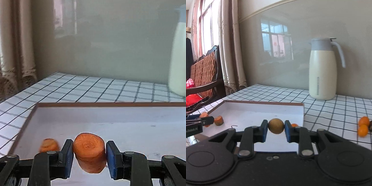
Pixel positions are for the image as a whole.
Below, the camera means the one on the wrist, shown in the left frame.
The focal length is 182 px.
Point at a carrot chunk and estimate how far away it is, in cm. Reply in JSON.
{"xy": [89, 153], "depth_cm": 13.6}
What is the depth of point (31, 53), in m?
0.686
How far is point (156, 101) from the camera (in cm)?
47.1
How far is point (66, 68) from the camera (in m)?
0.723
